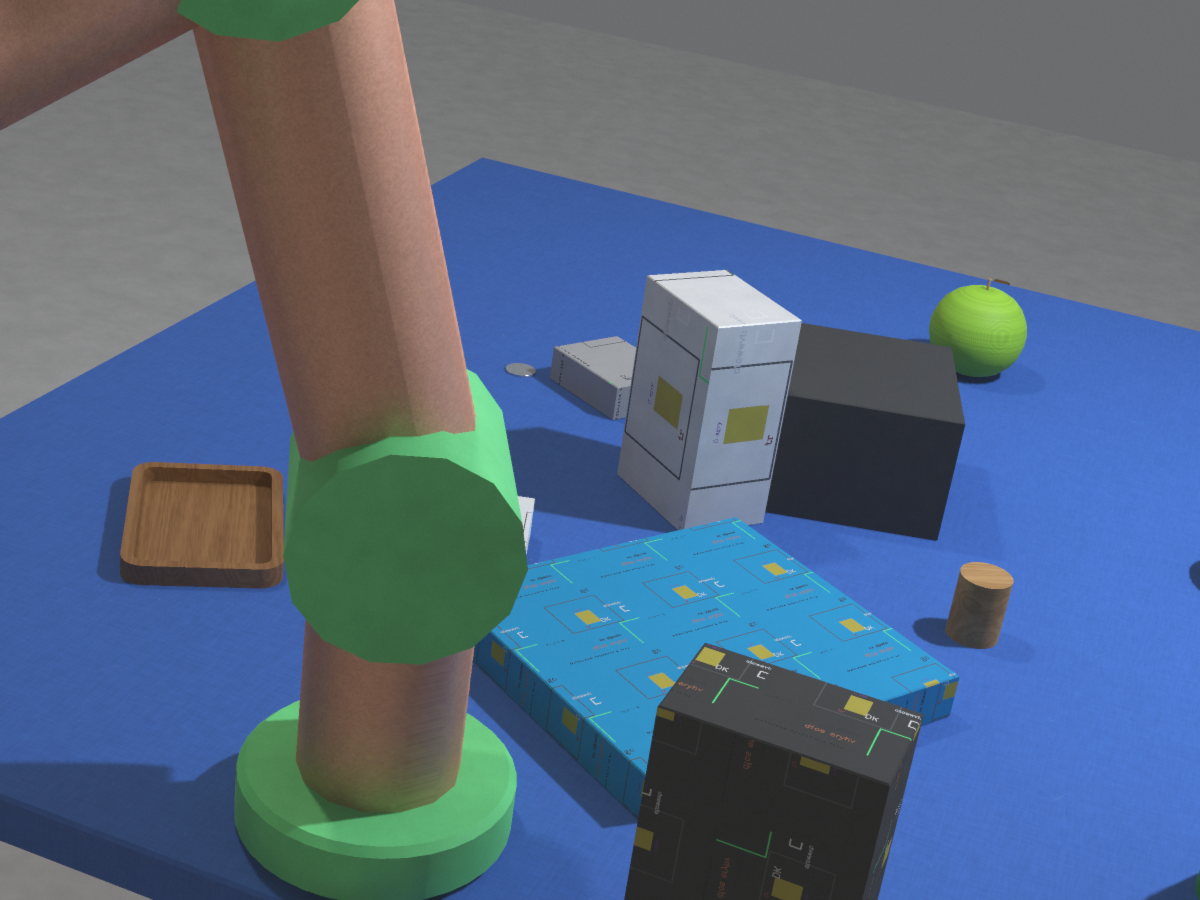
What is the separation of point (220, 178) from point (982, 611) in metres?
3.149

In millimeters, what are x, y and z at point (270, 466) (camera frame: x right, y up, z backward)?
(-231, -12, -1259)

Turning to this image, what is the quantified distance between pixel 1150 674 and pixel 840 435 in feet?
0.865

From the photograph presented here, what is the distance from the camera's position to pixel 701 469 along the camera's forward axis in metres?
1.227

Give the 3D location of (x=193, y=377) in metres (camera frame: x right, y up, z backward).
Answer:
(-0.311, 0.056, -1.374)

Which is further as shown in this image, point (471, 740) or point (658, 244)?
point (658, 244)

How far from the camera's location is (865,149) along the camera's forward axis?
4.949 m

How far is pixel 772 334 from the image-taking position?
1.204m

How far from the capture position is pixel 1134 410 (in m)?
1.564

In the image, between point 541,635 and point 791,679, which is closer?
point 791,679

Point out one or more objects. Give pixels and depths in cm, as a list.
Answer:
- box (654, 618): 108.3 cm

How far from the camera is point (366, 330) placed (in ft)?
2.494

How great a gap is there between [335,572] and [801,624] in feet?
1.295

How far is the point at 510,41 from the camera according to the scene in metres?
5.547

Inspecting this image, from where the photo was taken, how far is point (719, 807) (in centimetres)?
76.6

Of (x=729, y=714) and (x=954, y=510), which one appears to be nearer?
(x=729, y=714)

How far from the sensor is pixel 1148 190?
4949mm

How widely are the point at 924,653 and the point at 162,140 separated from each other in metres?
3.455
